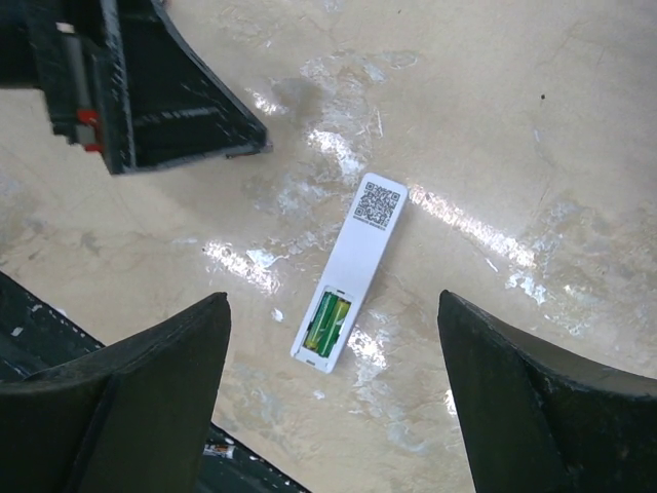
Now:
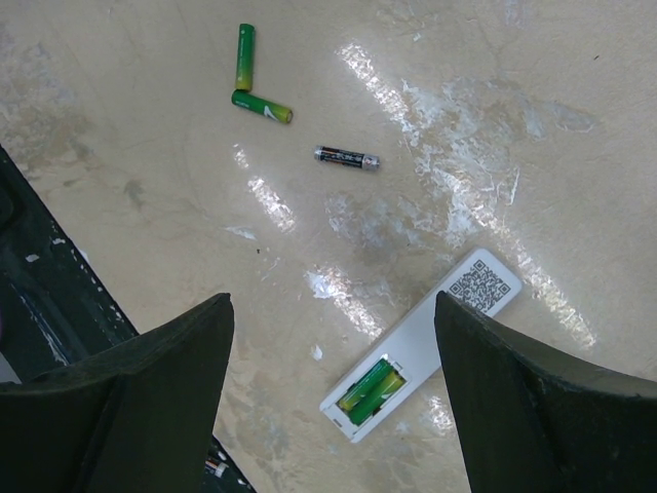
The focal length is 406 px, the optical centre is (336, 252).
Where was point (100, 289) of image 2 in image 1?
[82, 335]
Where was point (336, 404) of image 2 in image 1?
[303, 346]
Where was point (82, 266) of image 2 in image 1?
[62, 321]
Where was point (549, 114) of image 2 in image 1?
[383, 61]
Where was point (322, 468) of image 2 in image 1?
[317, 416]
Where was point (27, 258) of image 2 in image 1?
[12, 333]
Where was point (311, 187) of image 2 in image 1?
[228, 183]
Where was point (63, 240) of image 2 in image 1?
[40, 306]
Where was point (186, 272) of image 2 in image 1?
[151, 291]
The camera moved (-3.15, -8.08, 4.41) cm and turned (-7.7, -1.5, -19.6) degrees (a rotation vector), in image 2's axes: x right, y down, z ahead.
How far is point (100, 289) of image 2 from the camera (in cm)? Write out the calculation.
In image 1: (82, 335)
Lens distortion: small
Without the rotation = (82, 335) rotated by (7.7, 1.5, 19.6) degrees = (94, 194)
Shift in y = 194 - 289 = -95 px
Pixels from centre = 194 - 252 = -58 px
Depth = (focal length · move down - pixels from centre · move ahead) / shift = (406 · (-8.08) - (-58) · 4.41) / (-95) = (-3280.48 - (-255.78)) / (-95) = -3024.7 / (-95) = 31.8 cm
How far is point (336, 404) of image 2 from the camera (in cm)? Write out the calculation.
In image 1: (303, 346)
Lens distortion: small
Without the rotation = (303, 346) rotated by (7.7, 1.5, 19.6) degrees = (294, 277)
Shift in y = 277 - 404 = -127 px
Pixels from centre = 277 - 252 = 25 px
Depth = (focal length · move down - pixels from centre · move ahead) / shift = (406 · (-8.08) - 25 · 4.41) / (-127) = (-3280.48 - 110.25) / (-127) = -3390.73 / (-127) = 26.7 cm
